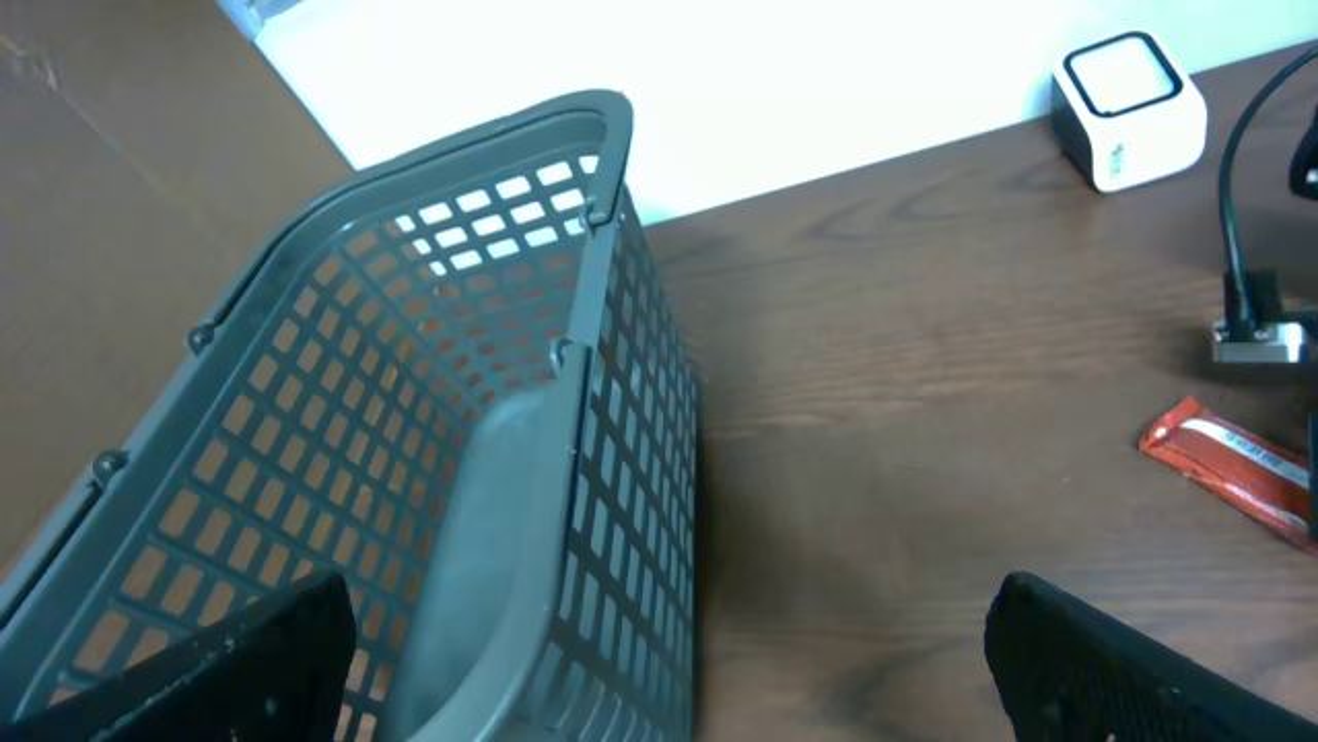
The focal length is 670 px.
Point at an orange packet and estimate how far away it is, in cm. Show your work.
Location: (1246, 470)
Edges: (1226, 501), (1263, 439)
Span in pixels = √((1263 - 1226)² + (501 - 439)²) = 72 px
True span ≈ 4.3 cm
Depth = focal length · true span / span in pixels = 670 · 4.3 / 72 = 40.0 cm
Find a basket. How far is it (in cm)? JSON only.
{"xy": [414, 431], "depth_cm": 60.0}
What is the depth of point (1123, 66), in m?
0.574
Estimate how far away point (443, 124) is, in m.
0.770
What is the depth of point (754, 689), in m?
0.428
